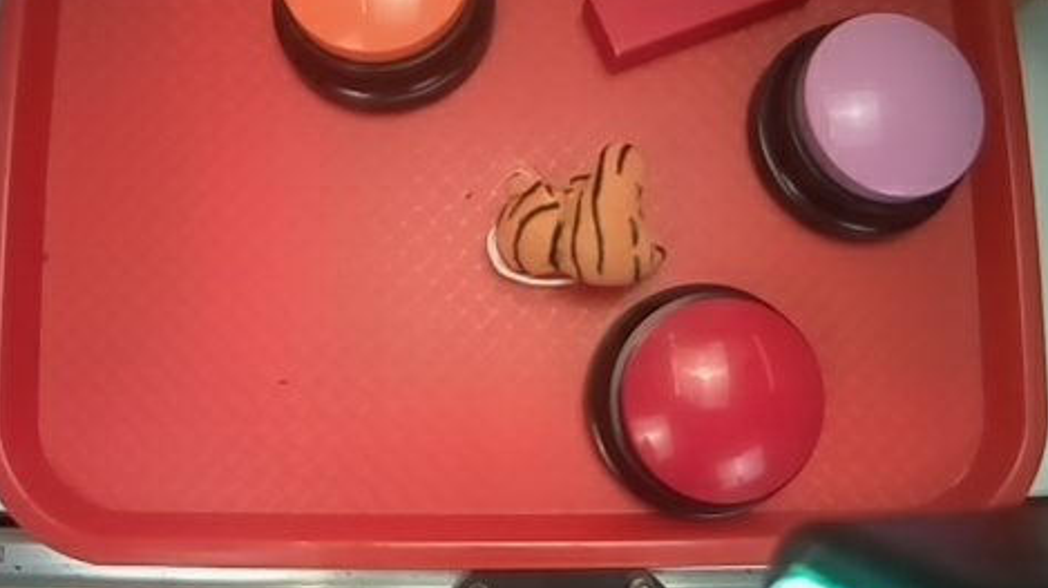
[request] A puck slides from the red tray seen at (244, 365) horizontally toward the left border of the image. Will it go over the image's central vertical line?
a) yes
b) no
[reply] b
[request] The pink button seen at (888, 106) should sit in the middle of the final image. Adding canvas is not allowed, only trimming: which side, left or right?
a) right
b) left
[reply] b
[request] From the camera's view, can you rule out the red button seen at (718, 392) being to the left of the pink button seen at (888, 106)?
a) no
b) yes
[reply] a
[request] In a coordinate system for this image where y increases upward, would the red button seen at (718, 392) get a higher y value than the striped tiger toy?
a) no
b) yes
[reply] a
